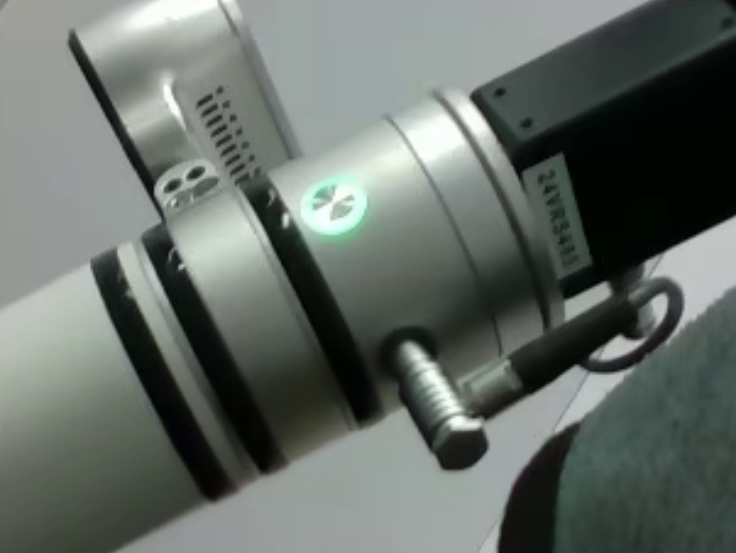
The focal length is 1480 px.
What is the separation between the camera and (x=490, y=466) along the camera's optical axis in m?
0.869

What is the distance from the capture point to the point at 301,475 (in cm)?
79.6

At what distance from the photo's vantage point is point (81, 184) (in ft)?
2.346

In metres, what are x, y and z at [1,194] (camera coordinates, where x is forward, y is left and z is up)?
(0.694, 0.171, 0.038)

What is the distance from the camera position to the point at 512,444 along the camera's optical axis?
876 mm

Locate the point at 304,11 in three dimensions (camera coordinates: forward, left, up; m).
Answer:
(0.775, 0.033, 0.136)

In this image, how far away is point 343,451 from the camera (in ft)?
2.658

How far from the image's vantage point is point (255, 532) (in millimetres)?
782

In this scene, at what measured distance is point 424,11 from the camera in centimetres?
81.5

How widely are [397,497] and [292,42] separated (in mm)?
258

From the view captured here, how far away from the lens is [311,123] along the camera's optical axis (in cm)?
78.2

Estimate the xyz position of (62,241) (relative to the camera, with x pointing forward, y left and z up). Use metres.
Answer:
(0.711, 0.147, 0.017)

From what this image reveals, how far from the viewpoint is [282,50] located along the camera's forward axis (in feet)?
2.524
